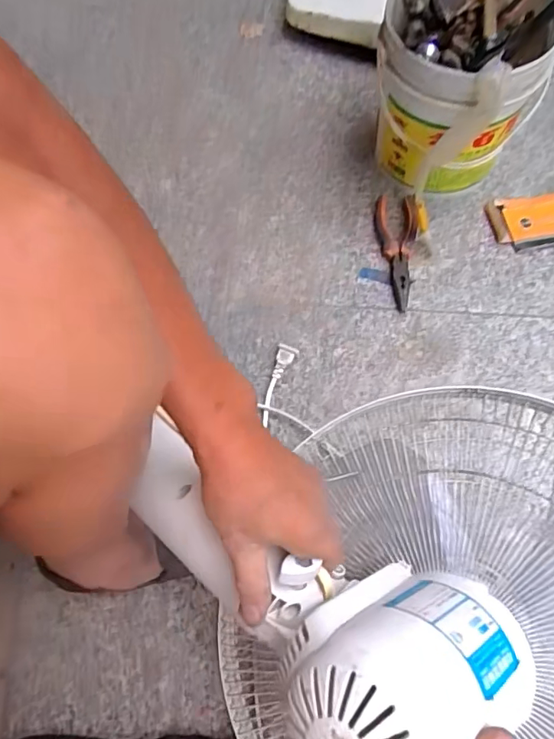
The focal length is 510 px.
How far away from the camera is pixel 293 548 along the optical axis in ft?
1.06

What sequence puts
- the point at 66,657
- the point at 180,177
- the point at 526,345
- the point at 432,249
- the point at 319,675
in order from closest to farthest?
the point at 319,675
the point at 66,657
the point at 526,345
the point at 432,249
the point at 180,177

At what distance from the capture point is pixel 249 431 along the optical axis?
1.043ft

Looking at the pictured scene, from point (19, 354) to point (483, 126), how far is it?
59.9cm

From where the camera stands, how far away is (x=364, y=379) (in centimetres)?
63.2

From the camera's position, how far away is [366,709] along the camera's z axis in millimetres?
224

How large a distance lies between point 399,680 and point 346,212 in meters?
0.63

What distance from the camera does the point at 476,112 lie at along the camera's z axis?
585 mm

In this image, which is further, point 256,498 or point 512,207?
point 512,207

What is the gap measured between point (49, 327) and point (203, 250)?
0.61 m

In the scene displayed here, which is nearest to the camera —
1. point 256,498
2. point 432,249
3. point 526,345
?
point 256,498

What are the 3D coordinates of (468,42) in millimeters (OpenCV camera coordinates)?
(222, -372, 624)

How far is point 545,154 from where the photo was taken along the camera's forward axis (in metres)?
0.75

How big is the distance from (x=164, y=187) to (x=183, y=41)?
10.71 inches

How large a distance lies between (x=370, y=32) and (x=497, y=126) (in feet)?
0.94

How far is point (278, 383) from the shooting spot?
0.64m

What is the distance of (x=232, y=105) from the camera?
835 millimetres

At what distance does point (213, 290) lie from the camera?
697 millimetres

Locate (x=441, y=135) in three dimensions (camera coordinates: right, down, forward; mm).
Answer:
(190, -267, 614)

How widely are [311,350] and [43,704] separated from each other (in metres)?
0.48

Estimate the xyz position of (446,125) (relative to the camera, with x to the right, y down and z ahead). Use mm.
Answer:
(193, -273, 604)

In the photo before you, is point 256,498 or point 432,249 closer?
point 256,498

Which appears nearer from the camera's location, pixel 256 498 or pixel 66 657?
pixel 256 498
